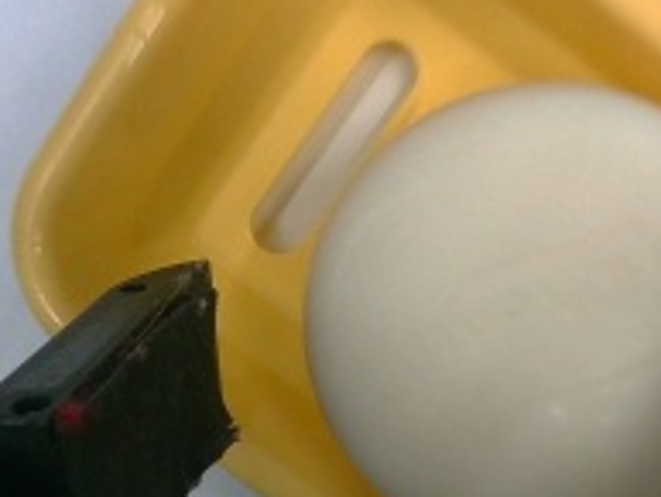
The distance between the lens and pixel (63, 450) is 66 millimetres.
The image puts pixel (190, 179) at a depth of 148 millimetres.
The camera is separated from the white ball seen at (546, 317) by 99 millimetres.
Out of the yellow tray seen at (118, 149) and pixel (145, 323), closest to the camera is pixel (145, 323).
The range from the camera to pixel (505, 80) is 138 millimetres.
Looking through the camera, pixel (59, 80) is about 160 millimetres away.
